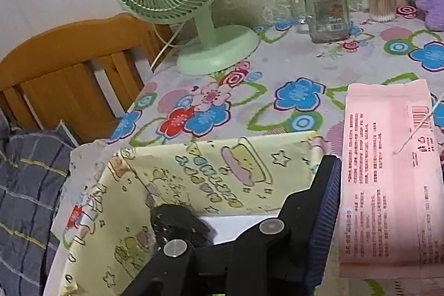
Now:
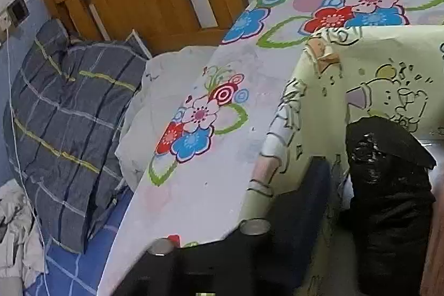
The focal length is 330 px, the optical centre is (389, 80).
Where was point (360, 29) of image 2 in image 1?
[135, 150]
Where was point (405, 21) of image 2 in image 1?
[228, 116]
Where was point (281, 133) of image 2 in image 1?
[89, 214]
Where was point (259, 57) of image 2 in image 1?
hidden
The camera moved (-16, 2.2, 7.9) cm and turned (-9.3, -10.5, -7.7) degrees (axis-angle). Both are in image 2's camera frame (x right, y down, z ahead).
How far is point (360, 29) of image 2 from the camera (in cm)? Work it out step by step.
Same point in image 1: (135, 150)
Lens distortion: too large to triangulate
Estimated depth ≈ 17.4 cm
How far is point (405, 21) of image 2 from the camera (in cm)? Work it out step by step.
Same point in image 1: (228, 116)
Lens distortion: too large to triangulate
Estimated depth ≈ 36.6 cm
